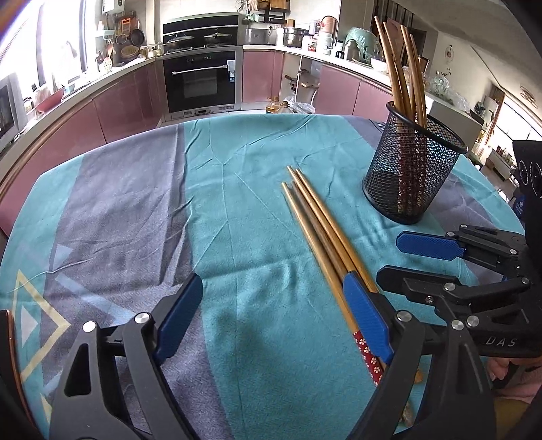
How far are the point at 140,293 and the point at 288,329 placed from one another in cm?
9.9

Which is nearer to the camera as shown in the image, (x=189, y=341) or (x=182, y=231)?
(x=189, y=341)

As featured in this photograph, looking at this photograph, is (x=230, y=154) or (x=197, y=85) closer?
(x=230, y=154)

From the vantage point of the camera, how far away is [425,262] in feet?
0.480

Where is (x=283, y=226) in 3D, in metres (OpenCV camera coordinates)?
(0.008, 0.005, 0.163)

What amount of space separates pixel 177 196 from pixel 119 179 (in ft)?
0.290

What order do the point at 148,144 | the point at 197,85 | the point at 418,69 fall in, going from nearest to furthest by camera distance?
the point at 418,69, the point at 148,144, the point at 197,85

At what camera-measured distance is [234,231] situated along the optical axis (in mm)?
155

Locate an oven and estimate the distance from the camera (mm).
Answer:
(202, 81), 1696 mm

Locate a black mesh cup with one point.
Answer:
(410,169)

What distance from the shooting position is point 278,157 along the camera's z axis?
224mm

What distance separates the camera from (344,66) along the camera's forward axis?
799mm

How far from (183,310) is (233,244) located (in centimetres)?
7.0

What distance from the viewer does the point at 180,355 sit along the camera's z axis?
0.092 meters

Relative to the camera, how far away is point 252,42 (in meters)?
1.600

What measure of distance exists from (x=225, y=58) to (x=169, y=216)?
216.2 cm

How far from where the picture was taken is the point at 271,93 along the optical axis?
201.6cm

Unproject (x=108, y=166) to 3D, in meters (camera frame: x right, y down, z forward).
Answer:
(-0.205, -0.067, 0.194)

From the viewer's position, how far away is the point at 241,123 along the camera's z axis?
0.257m
